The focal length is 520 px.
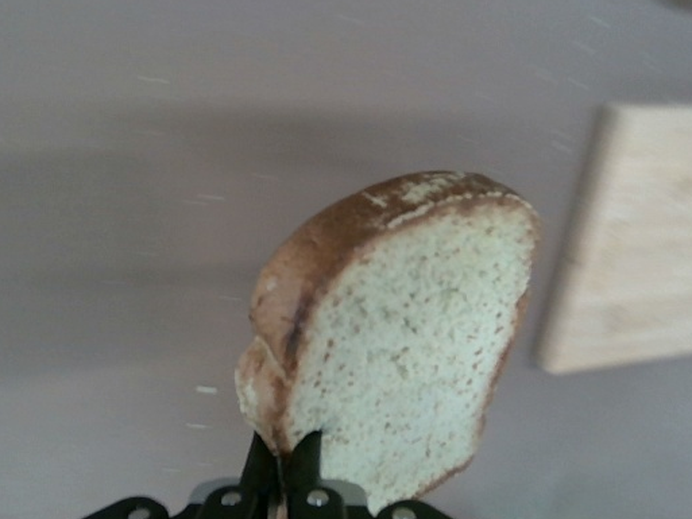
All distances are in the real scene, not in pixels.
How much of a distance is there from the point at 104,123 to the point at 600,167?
34.6 cm

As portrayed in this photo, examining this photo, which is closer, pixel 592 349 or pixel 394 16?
pixel 394 16

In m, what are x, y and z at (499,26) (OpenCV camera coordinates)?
(0.096, -0.147, 0.334)

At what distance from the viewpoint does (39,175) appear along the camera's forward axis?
290 mm

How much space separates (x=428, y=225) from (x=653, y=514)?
0.750 meters

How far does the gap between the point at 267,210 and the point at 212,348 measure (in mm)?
111

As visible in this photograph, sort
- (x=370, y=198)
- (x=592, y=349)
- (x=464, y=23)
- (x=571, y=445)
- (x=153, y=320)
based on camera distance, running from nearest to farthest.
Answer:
(x=370, y=198) < (x=464, y=23) < (x=153, y=320) < (x=592, y=349) < (x=571, y=445)

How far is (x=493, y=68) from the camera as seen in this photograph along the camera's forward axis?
1.131 feet

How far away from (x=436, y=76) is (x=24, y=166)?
25.1 centimetres

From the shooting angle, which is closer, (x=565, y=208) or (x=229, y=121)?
(x=229, y=121)

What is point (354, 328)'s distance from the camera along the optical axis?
0.129 metres

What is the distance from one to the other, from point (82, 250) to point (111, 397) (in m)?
0.117

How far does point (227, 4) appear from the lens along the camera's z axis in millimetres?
282

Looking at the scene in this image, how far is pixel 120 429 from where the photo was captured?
1.251 feet

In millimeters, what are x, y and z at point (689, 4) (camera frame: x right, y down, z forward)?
(235, -174, 367)

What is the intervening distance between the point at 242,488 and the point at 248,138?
23.7 centimetres

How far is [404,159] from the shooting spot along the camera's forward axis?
354mm

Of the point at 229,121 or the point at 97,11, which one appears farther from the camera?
the point at 229,121

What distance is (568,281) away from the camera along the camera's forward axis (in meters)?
0.440

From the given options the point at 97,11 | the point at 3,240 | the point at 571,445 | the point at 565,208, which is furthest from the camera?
the point at 571,445

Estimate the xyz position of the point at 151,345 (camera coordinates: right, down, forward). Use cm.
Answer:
(-13.6, 6.0, 35.9)

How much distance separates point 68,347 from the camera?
0.340m

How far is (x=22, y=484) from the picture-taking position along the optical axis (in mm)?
376
